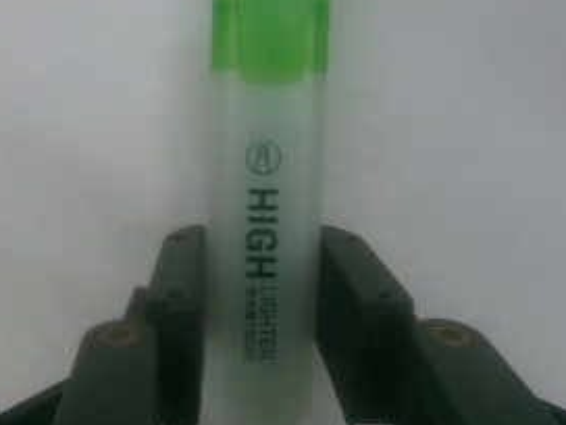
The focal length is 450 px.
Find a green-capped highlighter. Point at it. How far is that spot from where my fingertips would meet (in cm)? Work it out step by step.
Where the fingertips would meet: at (255, 257), depth ≈ 11.2 cm
Green-capped highlighter: at (271, 13), depth ≈ 8.0 cm
Forward = object depth - fingertip depth = 8.0 - 11.2 = -3.2 cm
Right of the fingertips ≈ 0.0 cm
Down from the fingertips ≈ -4.5 cm
Straight-line distance = √(forward² + right² + down²) = √((-3.2)² + 0.0² + (-4.5)²) = 5.5 cm
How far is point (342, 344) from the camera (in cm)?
7.9
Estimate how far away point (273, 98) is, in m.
0.082
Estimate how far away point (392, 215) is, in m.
0.127
